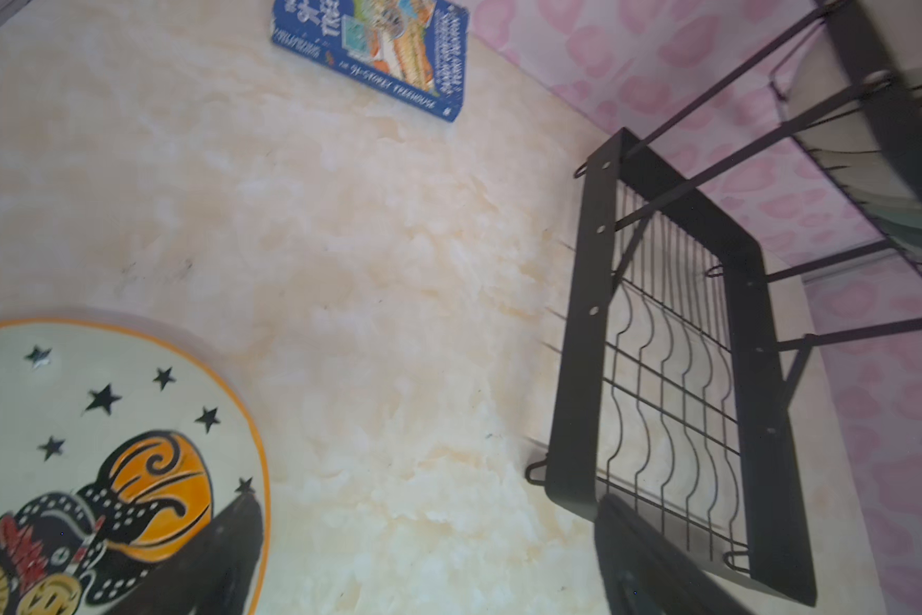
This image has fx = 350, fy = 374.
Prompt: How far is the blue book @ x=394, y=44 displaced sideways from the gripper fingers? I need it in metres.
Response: About 0.025 metres left, I think.

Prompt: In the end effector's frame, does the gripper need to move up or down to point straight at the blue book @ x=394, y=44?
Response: Shift up.

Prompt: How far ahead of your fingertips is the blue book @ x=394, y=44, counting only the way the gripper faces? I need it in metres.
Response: Looks like 0.382 metres.

